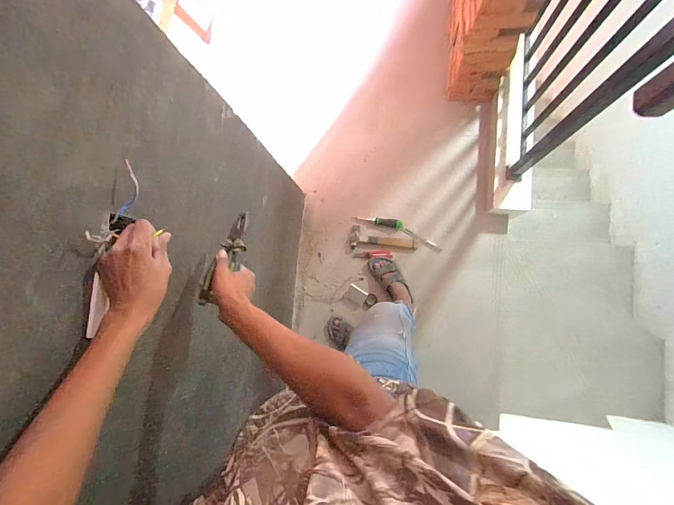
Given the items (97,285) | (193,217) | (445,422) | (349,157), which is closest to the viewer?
(445,422)

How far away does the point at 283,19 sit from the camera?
1695 mm

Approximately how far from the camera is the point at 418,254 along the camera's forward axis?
1.435 metres

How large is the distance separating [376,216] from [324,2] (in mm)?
1169

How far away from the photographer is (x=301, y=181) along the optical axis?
151.6 centimetres

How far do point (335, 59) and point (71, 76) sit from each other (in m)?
1.598

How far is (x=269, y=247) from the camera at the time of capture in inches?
41.70

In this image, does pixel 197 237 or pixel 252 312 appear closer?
pixel 252 312

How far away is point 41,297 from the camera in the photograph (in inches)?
14.34

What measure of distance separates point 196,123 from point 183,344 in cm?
41.8

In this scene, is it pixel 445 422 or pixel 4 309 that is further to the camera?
pixel 4 309

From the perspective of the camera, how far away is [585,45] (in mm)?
859

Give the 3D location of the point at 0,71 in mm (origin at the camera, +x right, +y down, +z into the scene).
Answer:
(-319, -171, 304)

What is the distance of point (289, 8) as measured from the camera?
1677 mm

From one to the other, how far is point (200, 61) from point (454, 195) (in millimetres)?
1372

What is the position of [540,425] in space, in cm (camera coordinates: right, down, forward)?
(88.1, 74.7, 138.9)

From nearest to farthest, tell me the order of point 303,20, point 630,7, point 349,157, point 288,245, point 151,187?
1. point 151,187
2. point 630,7
3. point 288,245
4. point 349,157
5. point 303,20

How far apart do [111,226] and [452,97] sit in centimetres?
145.5

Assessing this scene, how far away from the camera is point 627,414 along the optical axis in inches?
55.95

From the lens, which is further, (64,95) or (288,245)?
(288,245)

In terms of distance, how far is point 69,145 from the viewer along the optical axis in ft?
1.233

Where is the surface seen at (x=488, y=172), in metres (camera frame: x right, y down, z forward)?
(0.655, -0.344, 1.386)

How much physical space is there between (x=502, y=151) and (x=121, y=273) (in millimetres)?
1415
